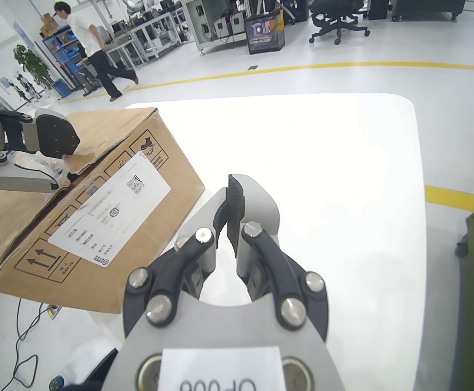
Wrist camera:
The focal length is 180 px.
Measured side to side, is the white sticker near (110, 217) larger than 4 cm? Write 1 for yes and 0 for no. 1
